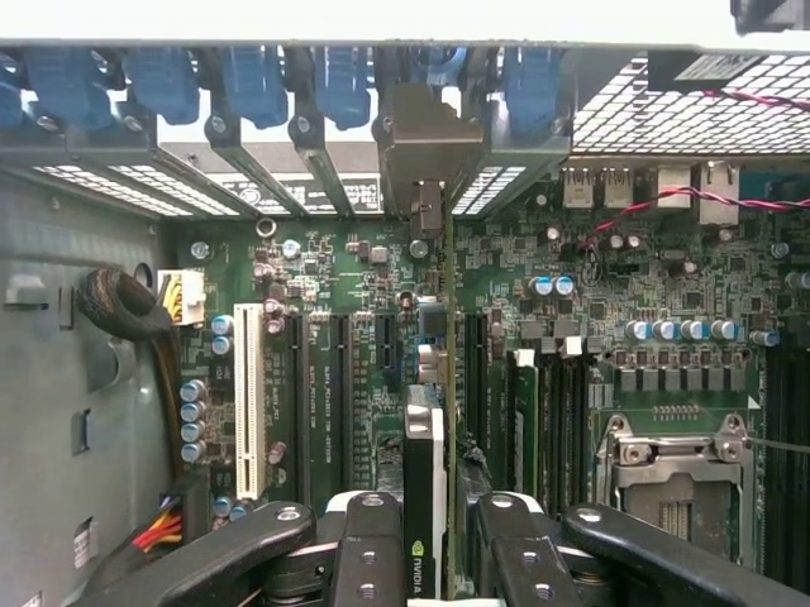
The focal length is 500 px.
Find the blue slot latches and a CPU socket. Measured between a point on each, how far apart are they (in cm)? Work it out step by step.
Blue slot latches: pixel (260, 81), depth ≈ 10.7 cm
CPU socket: pixel (671, 468), depth ≈ 22.9 cm
Difference in the image plane ≈ 19.8 cm
Depth difference = 22.9 - 10.7 = 12.2 cm
Straight-line distance = sqrt(difference in the image plane^2 + depth difference^2) = sqrt(19.8^2 + 12.2^2) = 23.3 cm
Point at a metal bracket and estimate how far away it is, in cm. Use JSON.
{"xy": [423, 159], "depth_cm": 13.1}
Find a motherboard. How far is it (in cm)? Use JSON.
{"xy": [633, 291], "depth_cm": 23.2}
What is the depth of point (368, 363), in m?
0.231
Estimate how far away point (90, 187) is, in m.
0.159
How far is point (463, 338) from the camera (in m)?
0.228
